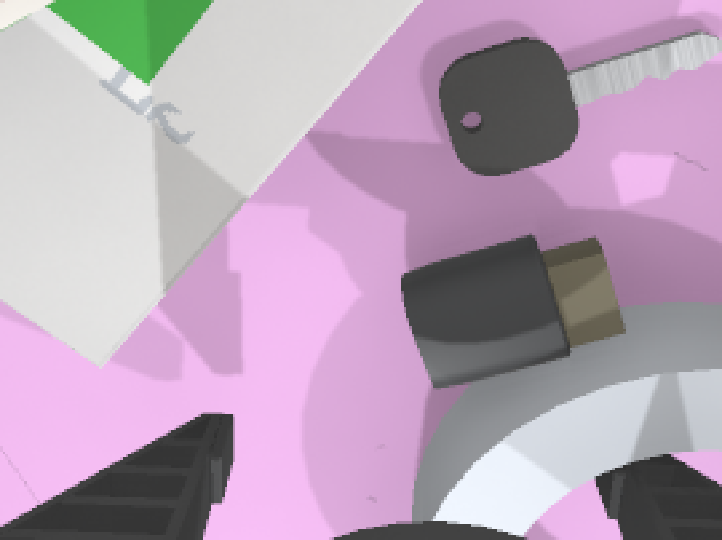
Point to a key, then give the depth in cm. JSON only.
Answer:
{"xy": [544, 97], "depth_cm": 15.4}

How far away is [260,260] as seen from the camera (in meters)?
0.177

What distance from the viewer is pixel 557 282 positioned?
6.28 inches

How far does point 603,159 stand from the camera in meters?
0.163

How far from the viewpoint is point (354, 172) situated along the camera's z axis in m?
0.167

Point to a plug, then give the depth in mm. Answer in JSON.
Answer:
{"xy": [509, 308], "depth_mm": 160}

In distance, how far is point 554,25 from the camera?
151 millimetres

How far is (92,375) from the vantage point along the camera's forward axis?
19.2cm
